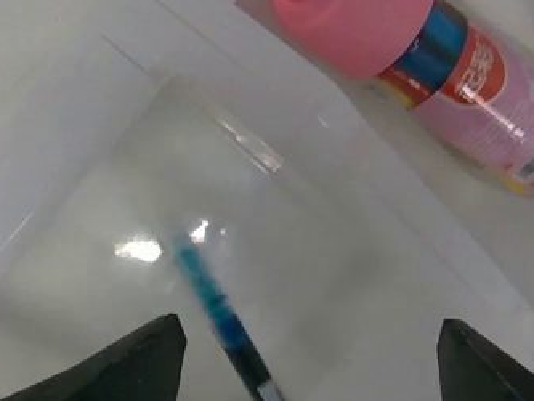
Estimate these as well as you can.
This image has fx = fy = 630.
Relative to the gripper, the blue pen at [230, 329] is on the left.
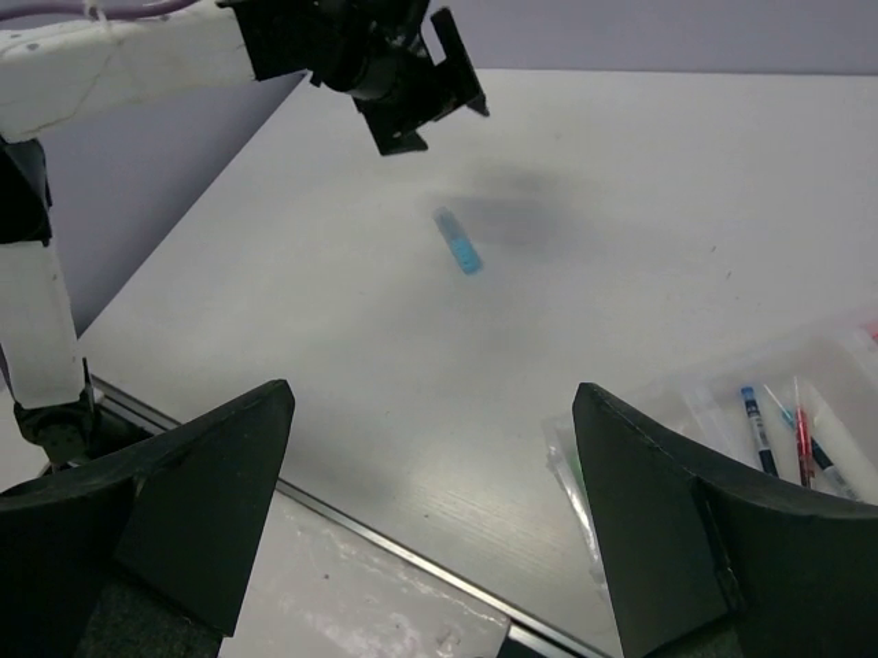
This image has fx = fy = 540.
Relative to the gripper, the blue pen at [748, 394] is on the right.
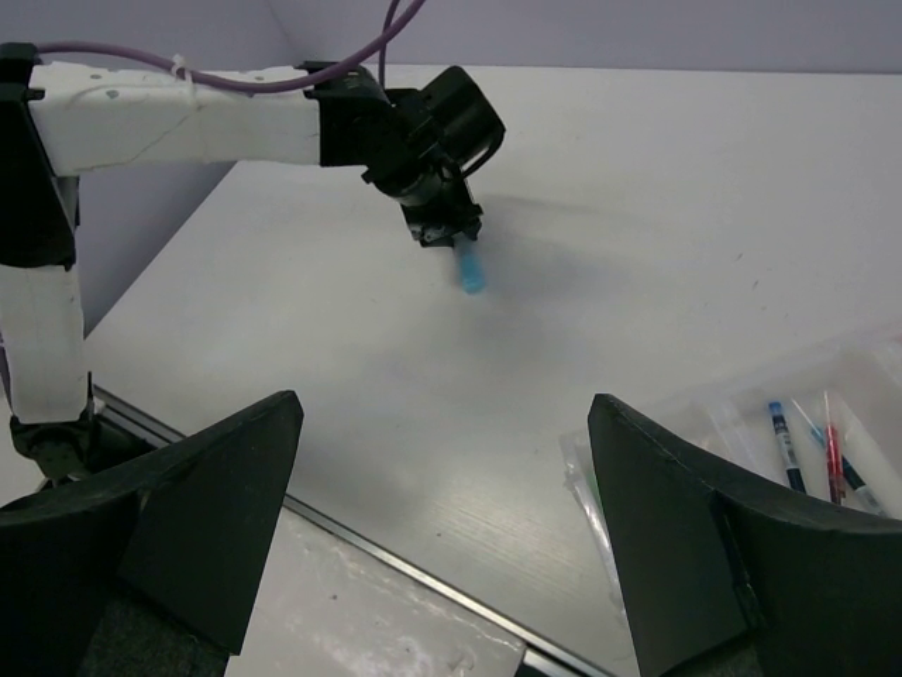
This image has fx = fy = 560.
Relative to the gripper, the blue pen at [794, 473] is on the right.
